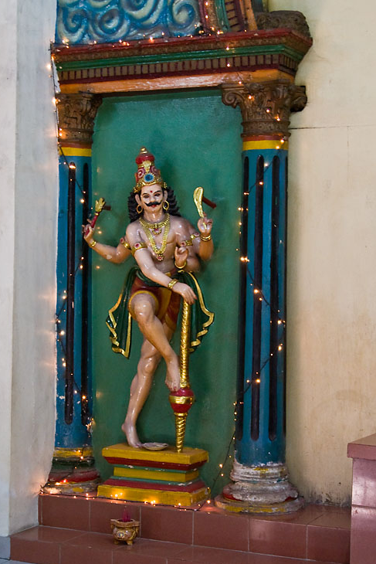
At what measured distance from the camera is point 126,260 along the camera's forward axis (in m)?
6.24

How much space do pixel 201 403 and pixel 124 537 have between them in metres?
1.02

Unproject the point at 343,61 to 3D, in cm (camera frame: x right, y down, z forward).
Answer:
(94, -133, 569)

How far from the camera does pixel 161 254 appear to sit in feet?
19.2

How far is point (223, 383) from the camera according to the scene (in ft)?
19.6

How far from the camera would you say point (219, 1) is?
5.77 meters

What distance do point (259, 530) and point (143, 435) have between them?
3.87ft

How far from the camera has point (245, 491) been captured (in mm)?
5568

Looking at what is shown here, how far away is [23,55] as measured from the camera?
589cm

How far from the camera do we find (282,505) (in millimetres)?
5502

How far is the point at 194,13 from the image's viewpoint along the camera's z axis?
5.87 metres

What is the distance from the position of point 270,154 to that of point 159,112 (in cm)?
91

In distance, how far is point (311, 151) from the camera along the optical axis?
5.79 metres

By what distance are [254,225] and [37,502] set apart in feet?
7.34

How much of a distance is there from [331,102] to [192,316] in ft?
5.12

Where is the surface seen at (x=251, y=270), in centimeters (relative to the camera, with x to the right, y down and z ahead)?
(39, -7, 573)

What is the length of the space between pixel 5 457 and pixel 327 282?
225 centimetres

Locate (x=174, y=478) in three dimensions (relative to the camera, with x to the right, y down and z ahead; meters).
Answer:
(-0.08, 1.20, 5.75)
